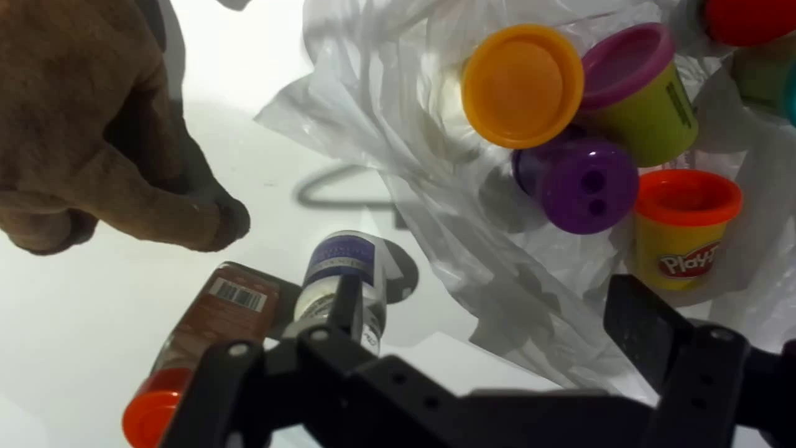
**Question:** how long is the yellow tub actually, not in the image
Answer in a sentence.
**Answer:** That's around 6.7 cm.

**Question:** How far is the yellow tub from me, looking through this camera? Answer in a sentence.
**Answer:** It's about 23.2 cm away.

